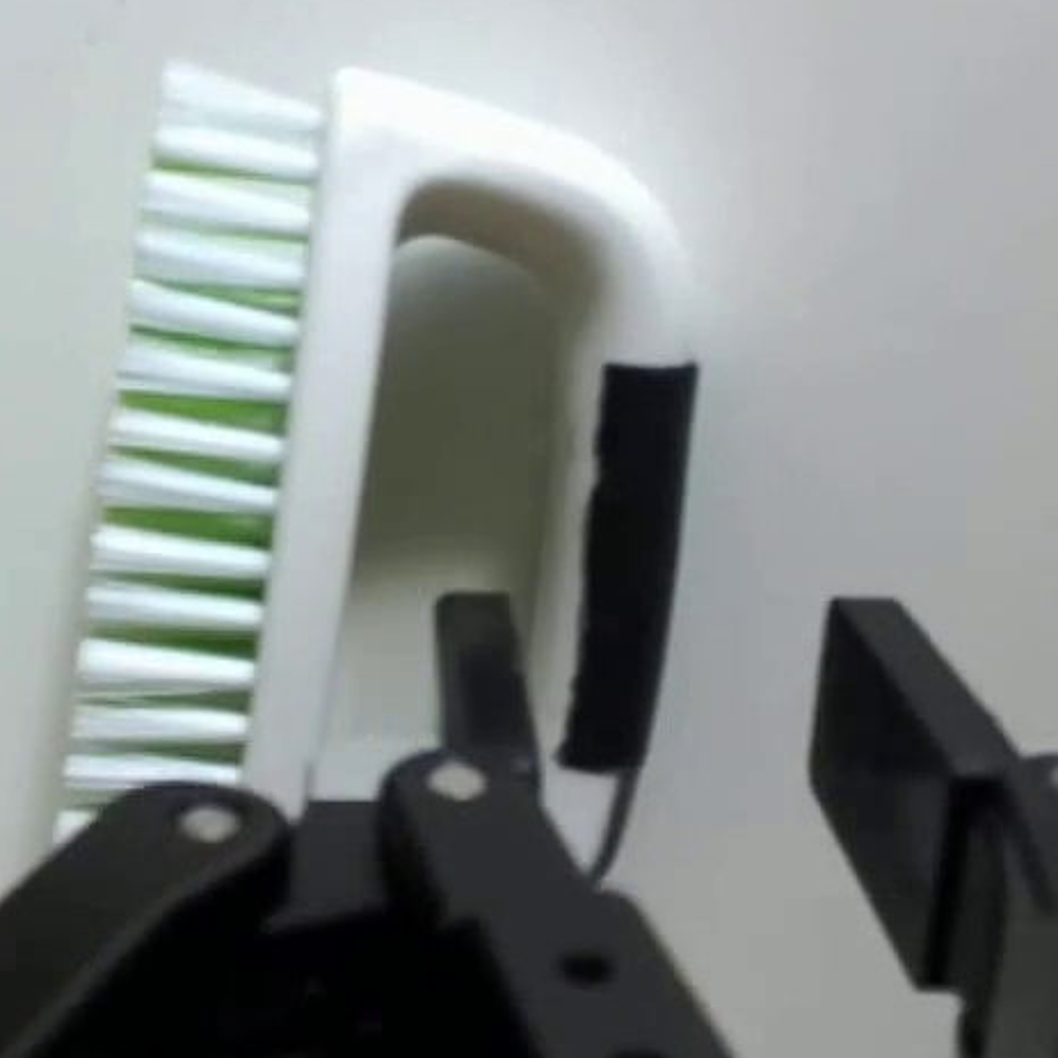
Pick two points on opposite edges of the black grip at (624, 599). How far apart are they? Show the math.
Actual size ~ 4.8 cm
Edge pixels: (605, 773), (651, 367)
Size in the image = sqrt((651 - 605)**2 + (773 - 367)**2) = 409 px
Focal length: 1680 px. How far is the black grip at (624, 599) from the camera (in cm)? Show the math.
Depth = focal length * actual size / size in the image = 1680 * 4.8 / 409 = 19.7 cm
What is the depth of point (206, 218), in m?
0.180
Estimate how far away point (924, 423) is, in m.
0.201
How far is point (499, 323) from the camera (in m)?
0.207
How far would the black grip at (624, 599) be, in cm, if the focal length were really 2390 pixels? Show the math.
Depth = focal length * actual size / size in the image = 2390 * 4.8 / 409 = 28.0 cm
